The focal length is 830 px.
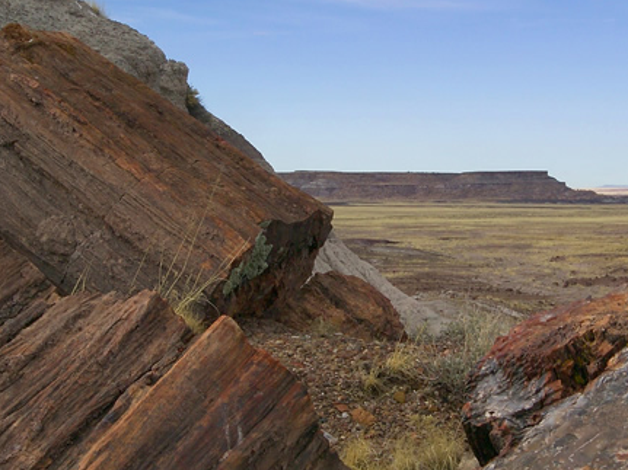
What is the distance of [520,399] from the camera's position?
414cm

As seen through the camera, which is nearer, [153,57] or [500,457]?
[500,457]

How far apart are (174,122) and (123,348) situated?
3.17 metres

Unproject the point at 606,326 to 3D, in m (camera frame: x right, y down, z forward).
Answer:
(1.53, 0.48, 4.20)

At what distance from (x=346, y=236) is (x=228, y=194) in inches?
1453

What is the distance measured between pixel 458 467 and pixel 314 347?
2100 millimetres

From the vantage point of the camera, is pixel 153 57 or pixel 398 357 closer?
pixel 398 357

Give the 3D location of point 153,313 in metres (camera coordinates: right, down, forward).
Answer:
(-0.69, 0.34, 3.66)

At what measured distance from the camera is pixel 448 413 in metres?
5.64

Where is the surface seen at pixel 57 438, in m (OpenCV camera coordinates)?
(-0.99, 0.79, 3.29)

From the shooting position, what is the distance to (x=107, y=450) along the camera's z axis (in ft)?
10.2

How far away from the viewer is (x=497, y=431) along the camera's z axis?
400 centimetres

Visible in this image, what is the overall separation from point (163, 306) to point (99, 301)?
0.40 metres

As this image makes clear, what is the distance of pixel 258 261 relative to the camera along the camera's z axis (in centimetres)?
620

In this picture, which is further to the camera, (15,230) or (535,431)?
(15,230)

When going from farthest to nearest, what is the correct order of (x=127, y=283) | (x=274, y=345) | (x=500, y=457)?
(x=274, y=345) → (x=127, y=283) → (x=500, y=457)

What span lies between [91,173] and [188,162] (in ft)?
2.63

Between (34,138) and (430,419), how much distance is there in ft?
10.4

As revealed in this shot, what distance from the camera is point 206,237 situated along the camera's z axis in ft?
18.8

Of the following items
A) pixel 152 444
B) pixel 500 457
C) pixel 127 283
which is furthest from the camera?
pixel 127 283

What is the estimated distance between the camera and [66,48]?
6.28 metres

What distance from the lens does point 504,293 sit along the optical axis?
20.3m

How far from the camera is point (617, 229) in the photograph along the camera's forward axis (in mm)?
47851
